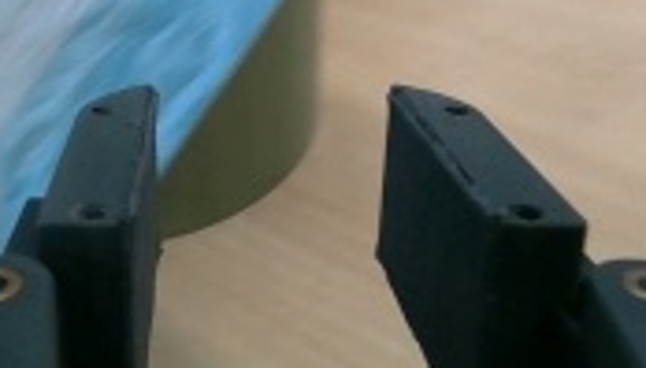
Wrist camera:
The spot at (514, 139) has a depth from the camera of 34.2 cm.
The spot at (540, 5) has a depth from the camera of 42.2 cm.
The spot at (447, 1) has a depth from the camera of 43.4 cm.
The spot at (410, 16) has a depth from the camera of 42.3 cm.
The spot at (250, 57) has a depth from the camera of 28.3 cm.
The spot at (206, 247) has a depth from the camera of 30.2 cm.
